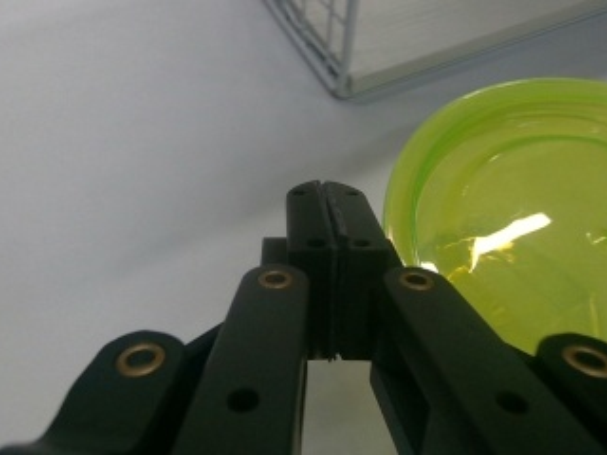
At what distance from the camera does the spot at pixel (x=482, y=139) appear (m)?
0.171 m.
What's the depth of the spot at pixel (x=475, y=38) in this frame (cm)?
20.2 cm.
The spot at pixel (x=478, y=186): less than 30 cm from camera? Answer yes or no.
Yes.
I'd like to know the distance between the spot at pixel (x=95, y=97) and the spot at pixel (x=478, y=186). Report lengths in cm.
18.1 cm.
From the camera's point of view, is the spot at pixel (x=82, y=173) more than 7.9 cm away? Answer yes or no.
Yes.
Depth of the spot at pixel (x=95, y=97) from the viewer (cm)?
19.7 cm.
